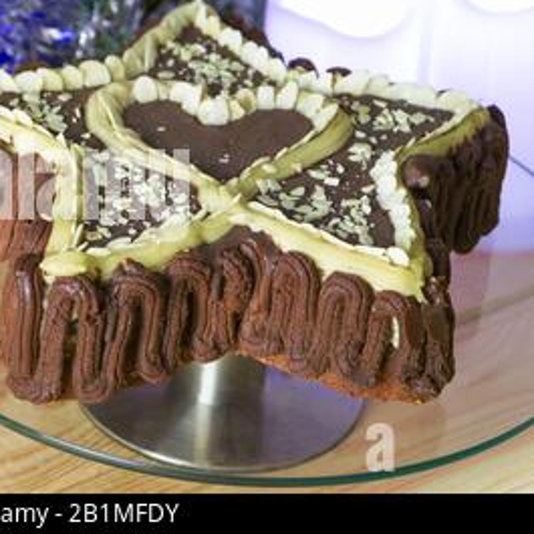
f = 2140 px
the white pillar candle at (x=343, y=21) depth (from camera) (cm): 119.1
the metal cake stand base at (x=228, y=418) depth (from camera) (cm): 104.5
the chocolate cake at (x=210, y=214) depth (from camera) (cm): 95.2
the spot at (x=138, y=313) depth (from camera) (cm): 92.3
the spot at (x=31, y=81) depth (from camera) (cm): 103.8
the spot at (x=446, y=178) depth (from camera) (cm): 100.0
